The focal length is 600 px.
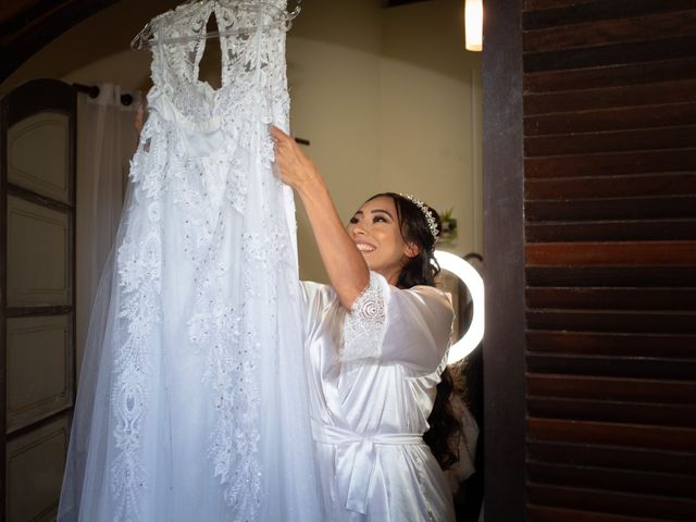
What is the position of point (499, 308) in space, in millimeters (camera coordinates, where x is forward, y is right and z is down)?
(1191, 303, 95)

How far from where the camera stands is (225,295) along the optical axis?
4.45 ft

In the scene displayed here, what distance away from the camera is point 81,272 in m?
2.86

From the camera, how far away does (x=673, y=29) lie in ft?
3.72

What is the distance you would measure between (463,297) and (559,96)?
2515 mm

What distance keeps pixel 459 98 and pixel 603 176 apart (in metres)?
2.89

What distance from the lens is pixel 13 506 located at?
2.34 metres

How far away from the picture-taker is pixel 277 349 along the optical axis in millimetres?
1341

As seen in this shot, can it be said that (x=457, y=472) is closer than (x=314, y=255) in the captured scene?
Yes

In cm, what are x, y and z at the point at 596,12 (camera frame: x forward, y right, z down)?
(118, 49, -49)

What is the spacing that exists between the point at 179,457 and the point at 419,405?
2.55 ft

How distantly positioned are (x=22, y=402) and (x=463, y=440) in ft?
6.03

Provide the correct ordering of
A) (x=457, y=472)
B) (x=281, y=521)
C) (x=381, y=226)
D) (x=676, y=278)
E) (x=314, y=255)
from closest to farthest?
(x=676, y=278) < (x=281, y=521) < (x=381, y=226) < (x=457, y=472) < (x=314, y=255)

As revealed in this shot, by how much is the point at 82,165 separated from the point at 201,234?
1.87 m

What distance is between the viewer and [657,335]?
1.11 meters

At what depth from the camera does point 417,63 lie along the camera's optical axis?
4.02 metres

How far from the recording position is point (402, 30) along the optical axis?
408 cm

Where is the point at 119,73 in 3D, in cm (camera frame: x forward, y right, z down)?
(309, -119, -97)

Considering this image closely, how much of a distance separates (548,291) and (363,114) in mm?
2987

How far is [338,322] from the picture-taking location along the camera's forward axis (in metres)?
1.84

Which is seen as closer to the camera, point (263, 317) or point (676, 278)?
point (676, 278)

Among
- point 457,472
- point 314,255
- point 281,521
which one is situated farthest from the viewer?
point 314,255

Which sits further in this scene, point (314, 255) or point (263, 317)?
point (314, 255)
